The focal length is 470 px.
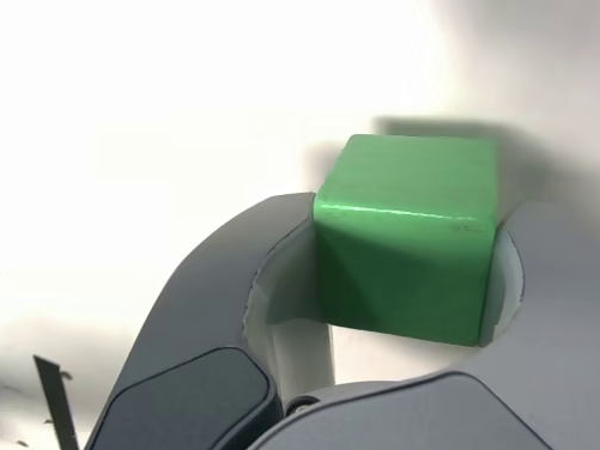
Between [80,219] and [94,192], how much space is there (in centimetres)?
2.1

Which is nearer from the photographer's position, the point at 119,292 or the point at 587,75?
the point at 587,75

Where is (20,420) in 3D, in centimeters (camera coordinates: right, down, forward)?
(-22.6, 15.9, 38.0)

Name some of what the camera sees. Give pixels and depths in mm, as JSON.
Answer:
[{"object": "green cube", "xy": [411, 235], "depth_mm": 98}]

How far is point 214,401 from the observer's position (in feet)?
0.219

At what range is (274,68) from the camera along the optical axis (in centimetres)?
16.0

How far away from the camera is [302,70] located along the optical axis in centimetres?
15.7

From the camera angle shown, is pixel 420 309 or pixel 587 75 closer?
pixel 420 309

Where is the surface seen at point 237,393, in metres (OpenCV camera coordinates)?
(-0.009, 0.024, 0.067)

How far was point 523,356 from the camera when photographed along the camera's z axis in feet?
0.204

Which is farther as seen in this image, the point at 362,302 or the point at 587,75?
the point at 587,75

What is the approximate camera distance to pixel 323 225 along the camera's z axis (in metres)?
0.105

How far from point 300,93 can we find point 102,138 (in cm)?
9.0

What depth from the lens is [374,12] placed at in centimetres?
14.1

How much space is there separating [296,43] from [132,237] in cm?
12.5

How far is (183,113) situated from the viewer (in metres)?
0.180

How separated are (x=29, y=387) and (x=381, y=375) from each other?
26.8 cm

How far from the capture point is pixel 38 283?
0.269 meters
